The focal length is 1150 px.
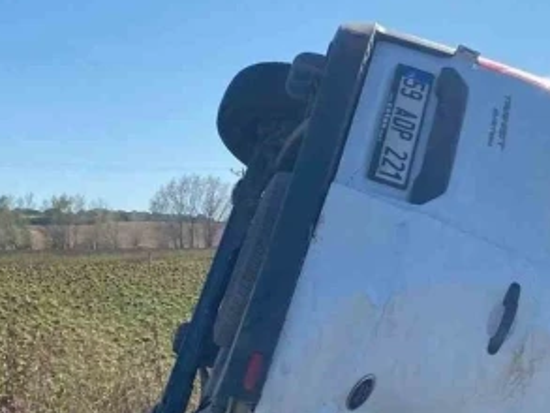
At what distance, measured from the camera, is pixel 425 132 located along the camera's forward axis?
12.5 ft

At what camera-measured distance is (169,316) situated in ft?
67.3

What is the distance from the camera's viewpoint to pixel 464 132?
3842mm

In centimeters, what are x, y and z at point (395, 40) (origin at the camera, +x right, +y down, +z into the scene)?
(40, -55, 390)

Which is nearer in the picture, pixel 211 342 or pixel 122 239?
pixel 211 342

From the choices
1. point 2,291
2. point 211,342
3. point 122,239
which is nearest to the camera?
point 211,342

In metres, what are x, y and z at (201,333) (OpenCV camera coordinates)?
(-0.30, 0.52, 4.75)

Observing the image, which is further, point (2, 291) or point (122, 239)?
point (122, 239)

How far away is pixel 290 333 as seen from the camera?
3495 mm

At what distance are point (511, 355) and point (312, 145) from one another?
0.93m

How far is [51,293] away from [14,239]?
147 feet

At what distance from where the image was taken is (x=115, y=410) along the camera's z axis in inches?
301

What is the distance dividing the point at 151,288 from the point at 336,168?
89.7 feet

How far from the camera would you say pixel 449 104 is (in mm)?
3862

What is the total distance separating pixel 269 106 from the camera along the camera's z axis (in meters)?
4.87

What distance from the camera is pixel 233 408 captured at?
3691mm

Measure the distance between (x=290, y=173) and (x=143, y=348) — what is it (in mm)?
7216

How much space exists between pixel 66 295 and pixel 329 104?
25819 millimetres

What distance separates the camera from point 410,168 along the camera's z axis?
3.75 m

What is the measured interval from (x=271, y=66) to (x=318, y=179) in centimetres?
127

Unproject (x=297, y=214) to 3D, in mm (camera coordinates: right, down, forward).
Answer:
(72, 27, 3630)

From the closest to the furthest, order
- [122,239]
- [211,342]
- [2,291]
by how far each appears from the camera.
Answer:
1. [211,342]
2. [2,291]
3. [122,239]
